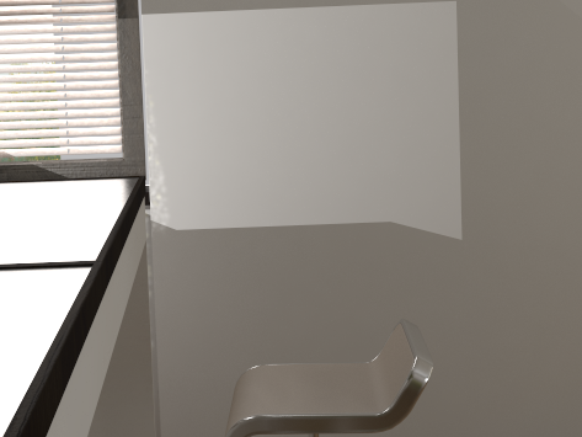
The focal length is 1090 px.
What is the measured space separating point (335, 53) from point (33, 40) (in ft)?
3.72

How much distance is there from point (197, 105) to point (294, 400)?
66.5 inches

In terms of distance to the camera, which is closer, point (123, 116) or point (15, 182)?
point (15, 182)

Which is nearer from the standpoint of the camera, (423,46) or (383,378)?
(383,378)

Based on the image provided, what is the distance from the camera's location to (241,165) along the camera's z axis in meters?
3.85

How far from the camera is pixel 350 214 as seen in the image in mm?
3908

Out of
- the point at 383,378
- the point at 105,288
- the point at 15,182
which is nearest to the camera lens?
the point at 105,288

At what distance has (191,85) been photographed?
3.80m

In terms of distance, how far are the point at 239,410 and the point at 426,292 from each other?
68.6 inches

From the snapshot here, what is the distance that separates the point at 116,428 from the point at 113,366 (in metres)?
0.20

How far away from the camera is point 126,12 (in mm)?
4004

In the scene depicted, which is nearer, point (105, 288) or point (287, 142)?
point (105, 288)

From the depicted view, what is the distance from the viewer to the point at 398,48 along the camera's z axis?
3.84 metres

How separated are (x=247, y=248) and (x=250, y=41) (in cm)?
73

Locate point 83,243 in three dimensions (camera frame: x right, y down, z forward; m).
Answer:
(-0.40, 0.05, 2.09)

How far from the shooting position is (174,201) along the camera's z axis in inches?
152

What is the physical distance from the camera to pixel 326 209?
3900mm

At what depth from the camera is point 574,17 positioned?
153 inches

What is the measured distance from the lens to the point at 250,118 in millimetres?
3831

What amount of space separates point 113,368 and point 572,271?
5.62 feet

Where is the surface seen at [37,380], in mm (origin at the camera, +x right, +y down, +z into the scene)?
(-273, 175, 1160)

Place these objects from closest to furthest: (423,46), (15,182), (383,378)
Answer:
(383,378) → (15,182) → (423,46)

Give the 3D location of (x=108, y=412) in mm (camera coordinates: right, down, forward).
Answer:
(-570, 608, 3383)
